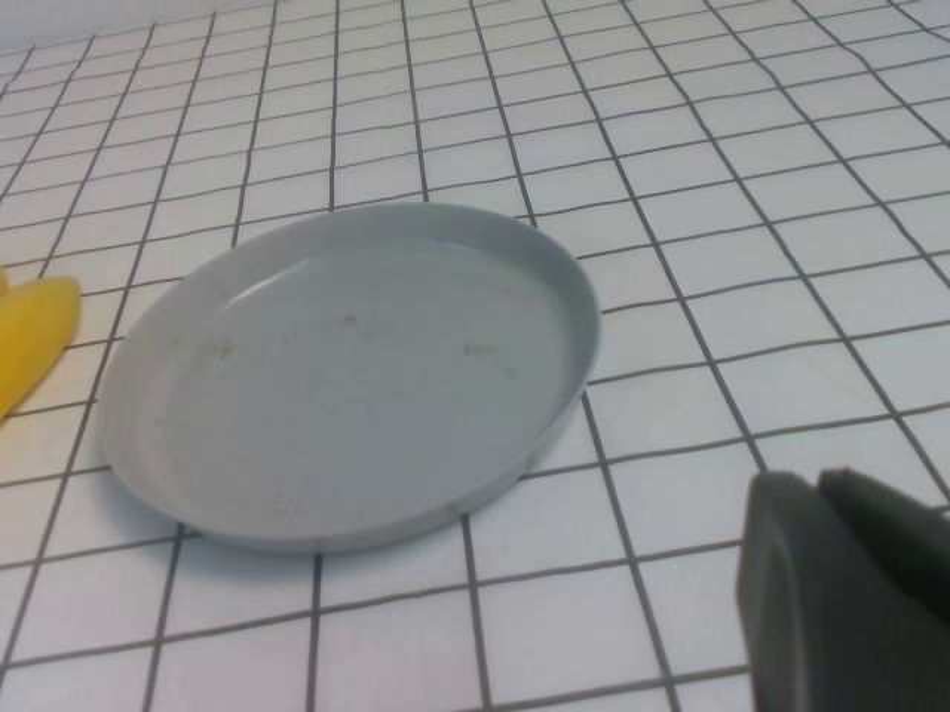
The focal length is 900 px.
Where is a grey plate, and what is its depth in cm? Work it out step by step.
Location: (349, 386)
Edges: (100, 447), (600, 314)
Span in the image = sqrt((600 - 100)^2 + (447 - 314)^2) = 517 px
Actual span: about 18.8 cm
Distance from the camera = focal length * actual span / span in the image = 900 * 18.8 / 517 = 32.7 cm
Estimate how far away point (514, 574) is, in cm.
27.5
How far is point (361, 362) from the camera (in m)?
0.359
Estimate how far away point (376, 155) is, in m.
0.499
